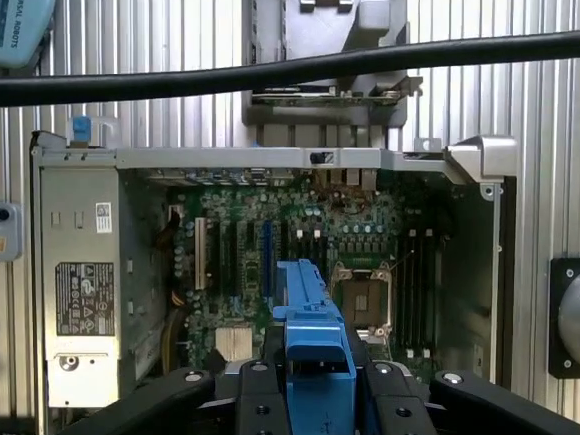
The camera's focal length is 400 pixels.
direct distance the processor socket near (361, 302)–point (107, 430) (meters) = 0.435
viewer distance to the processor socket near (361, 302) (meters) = 0.489
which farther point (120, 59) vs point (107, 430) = point (120, 59)
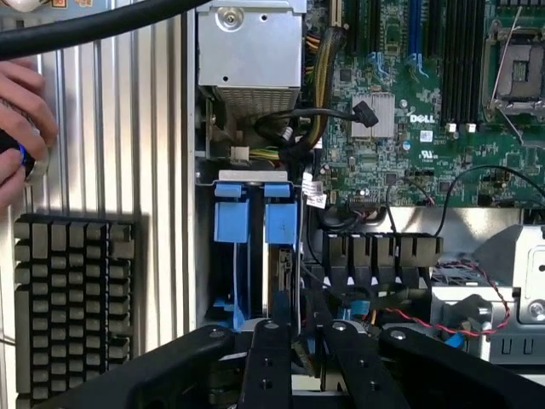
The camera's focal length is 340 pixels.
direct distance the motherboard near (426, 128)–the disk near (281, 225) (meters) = 0.229
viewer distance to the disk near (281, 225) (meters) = 0.221
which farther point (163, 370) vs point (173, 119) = point (173, 119)
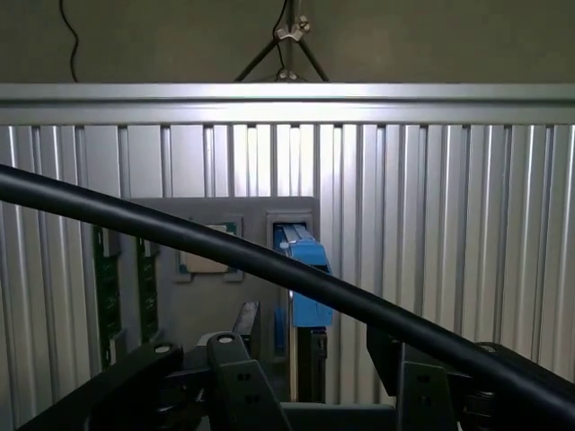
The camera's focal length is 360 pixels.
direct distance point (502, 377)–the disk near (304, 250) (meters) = 0.103
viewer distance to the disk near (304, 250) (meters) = 0.172
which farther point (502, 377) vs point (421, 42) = point (421, 42)
